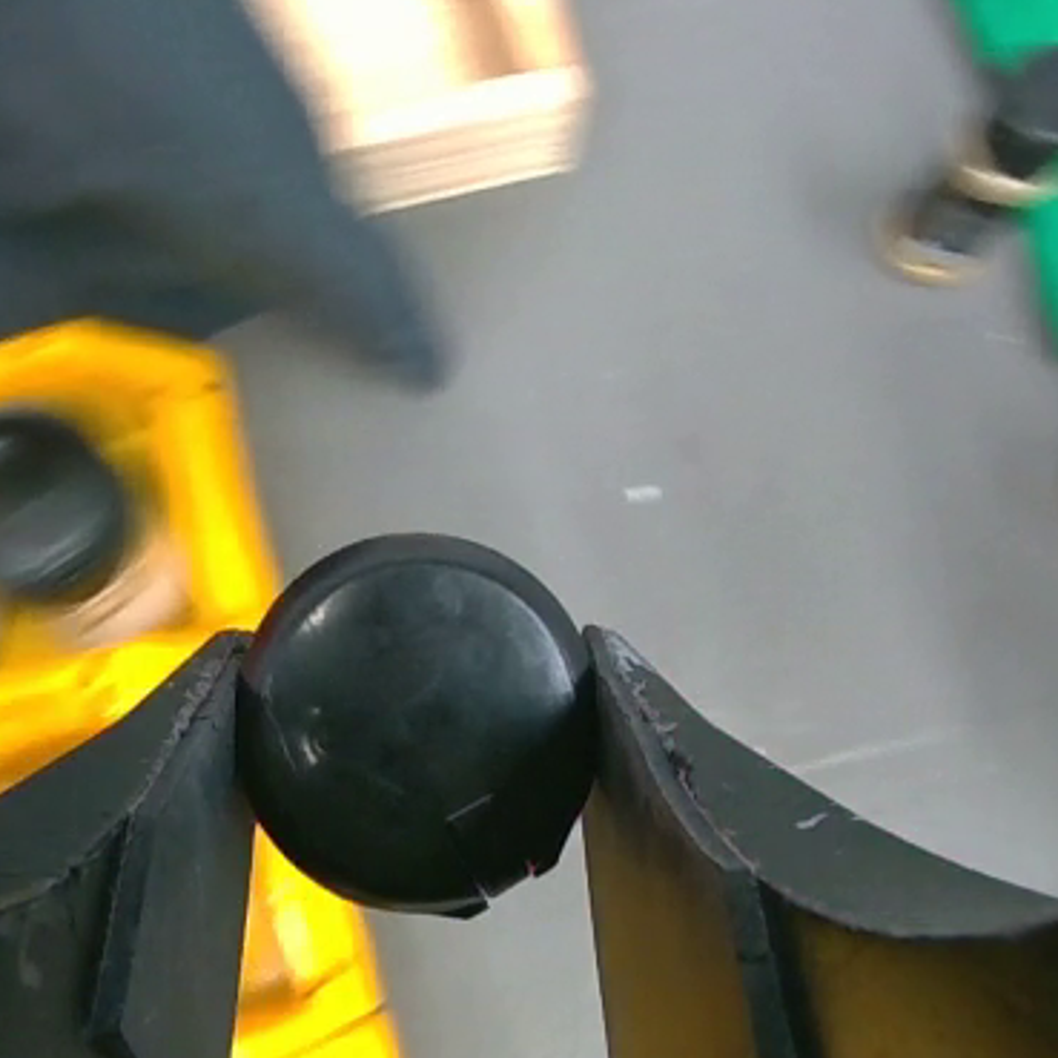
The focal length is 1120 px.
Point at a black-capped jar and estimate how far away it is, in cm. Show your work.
Pixel: (414, 772)
Opposite edges: (417, 534), (417, 913)
Apparent size = 913 - 534 = 379 px
Physical size ≈ 4.2 cm
Distance = focal length · physical size / apparent size = 1120 · 4.2 / 379 = 12.4 cm
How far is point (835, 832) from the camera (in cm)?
8.2
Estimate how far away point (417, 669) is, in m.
0.122
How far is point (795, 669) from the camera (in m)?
0.429
